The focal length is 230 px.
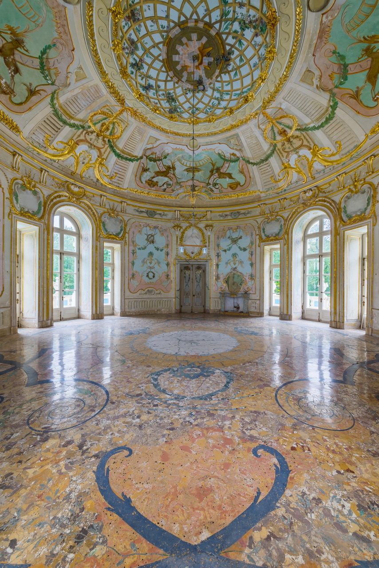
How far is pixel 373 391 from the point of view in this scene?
2.95m

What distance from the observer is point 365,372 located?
11.7 ft

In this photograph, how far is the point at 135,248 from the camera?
10305mm

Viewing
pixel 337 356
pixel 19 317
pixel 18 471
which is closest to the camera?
pixel 18 471

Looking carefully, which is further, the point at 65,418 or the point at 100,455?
the point at 65,418

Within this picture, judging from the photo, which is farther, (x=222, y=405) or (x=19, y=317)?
(x=19, y=317)

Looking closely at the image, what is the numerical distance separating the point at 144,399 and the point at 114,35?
7609 mm

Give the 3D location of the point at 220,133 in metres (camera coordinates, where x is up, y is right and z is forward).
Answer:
(5.49, 1.13, 8.30)

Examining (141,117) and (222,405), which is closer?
(222,405)

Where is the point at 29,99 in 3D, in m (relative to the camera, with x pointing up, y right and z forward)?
(4.64, -4.04, 5.72)

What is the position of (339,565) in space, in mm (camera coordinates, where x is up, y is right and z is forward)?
(-1378, 734, 1114)

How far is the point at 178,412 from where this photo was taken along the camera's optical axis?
8.05ft

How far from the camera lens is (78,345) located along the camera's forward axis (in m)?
5.15

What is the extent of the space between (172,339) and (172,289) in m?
5.54

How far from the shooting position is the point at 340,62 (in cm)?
529

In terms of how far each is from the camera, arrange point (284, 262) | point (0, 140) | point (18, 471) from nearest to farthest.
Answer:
point (18, 471)
point (0, 140)
point (284, 262)

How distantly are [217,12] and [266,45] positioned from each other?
132 cm

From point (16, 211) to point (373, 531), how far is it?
8475mm

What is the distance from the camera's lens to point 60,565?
1094mm

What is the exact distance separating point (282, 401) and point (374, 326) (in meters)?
5.38

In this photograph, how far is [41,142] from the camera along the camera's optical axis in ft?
22.3

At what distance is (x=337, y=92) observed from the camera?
592 centimetres

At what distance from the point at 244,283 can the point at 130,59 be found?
27.6ft
